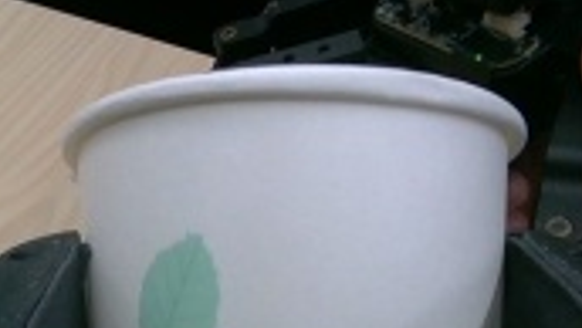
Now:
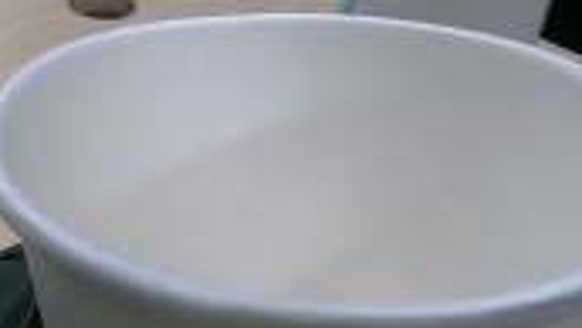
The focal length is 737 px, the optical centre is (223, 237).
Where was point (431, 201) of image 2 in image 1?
out of view
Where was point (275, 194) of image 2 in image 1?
out of view
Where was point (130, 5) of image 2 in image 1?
out of view
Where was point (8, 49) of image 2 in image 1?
out of view
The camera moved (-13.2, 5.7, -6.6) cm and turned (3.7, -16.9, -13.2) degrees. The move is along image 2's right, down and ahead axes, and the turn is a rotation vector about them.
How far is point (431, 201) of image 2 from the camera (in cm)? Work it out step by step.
Same point in image 1: out of view, so can't triangulate
Depth by eye ≈ 9.8 cm
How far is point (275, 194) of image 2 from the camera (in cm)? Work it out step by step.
Same point in image 1: out of view, so can't triangulate
Depth by eye ≈ 10.6 cm
